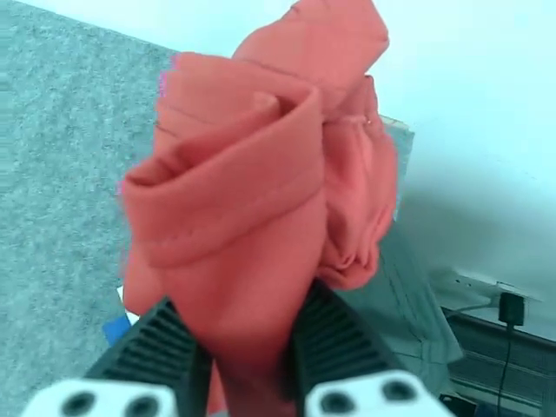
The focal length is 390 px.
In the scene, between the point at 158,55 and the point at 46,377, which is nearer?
the point at 46,377

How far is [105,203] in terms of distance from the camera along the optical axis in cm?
31.2

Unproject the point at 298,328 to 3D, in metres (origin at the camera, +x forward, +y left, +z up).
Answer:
(0.097, -0.006, -0.031)

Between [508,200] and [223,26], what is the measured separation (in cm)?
38.3

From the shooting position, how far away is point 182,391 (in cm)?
7.9

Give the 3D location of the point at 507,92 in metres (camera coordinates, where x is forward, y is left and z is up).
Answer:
(0.363, -0.215, 0.102)

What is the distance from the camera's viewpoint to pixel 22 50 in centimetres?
34.3

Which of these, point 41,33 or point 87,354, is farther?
point 41,33

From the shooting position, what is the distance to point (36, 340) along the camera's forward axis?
0.925 ft

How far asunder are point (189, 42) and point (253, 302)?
1.056 feet

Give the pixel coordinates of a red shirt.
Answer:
(253, 175)

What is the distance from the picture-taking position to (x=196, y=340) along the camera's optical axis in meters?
0.09

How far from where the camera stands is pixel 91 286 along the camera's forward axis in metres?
0.29

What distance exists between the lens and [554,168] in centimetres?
41.8

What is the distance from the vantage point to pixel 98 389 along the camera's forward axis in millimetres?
74

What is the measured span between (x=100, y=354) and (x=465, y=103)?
38.2cm

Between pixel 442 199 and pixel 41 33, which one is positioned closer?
pixel 41 33

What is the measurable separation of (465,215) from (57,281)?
1.569ft
